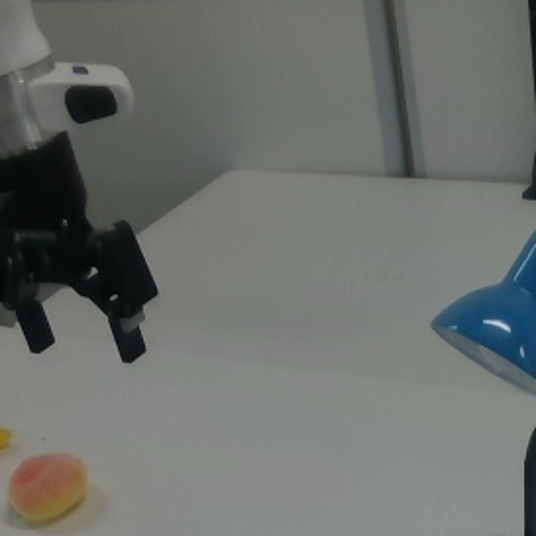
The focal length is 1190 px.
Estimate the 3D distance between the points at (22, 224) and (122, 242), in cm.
6.7
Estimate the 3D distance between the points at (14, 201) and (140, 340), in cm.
13.3
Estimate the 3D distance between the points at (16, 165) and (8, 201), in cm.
2.5
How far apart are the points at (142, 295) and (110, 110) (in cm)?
12.7
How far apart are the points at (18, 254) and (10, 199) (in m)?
0.06
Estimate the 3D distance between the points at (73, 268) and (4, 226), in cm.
5.4
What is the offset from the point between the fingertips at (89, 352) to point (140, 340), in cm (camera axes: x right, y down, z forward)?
4.6, -0.7, -3.0
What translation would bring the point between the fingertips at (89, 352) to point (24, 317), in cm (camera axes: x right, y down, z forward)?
-4.9, -2.7, -0.3
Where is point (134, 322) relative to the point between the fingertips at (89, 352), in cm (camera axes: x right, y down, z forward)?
4.3, -1.9, -3.8
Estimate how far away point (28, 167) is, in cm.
79.8
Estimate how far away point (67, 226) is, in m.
0.83
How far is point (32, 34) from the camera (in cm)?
77.8
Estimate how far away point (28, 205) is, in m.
0.81
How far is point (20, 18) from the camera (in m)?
0.77
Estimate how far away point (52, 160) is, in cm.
80.7
